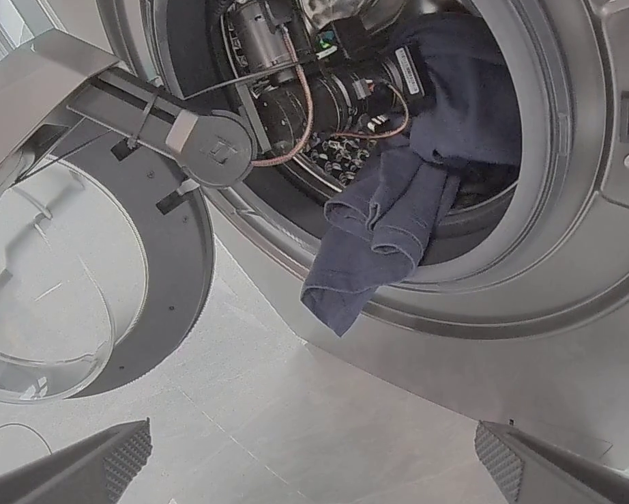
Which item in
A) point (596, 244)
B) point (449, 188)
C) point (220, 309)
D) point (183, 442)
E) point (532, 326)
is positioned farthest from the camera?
point (220, 309)

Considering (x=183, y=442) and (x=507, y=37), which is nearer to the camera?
(x=507, y=37)

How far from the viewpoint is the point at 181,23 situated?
237 millimetres

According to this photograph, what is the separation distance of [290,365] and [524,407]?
44.7 centimetres

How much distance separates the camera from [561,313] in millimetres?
212

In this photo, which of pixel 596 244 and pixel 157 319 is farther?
pixel 157 319

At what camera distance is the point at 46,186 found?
1.000 ft

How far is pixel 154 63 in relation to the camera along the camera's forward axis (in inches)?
11.10

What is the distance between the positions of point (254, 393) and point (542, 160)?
0.653 m

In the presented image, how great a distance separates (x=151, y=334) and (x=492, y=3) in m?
0.476

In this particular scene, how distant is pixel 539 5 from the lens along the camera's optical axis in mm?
103

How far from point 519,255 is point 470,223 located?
0.087 m

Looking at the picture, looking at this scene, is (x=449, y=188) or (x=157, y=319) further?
(x=157, y=319)

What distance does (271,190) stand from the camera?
0.378m

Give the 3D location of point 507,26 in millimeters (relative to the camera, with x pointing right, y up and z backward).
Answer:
(77, 89, -116)

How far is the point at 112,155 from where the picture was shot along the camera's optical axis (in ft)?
1.051

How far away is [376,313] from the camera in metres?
0.390

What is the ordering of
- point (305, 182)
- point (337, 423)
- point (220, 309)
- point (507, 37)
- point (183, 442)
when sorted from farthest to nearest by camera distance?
1. point (220, 309)
2. point (183, 442)
3. point (337, 423)
4. point (305, 182)
5. point (507, 37)

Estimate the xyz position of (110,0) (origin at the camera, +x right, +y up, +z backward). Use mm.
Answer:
(-179, 221, -241)

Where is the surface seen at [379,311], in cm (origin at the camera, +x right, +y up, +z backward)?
(7.2, -6.6, -38.6)

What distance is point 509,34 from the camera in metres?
0.117

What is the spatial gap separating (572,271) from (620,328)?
0.054 metres

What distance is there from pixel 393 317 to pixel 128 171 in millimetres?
319
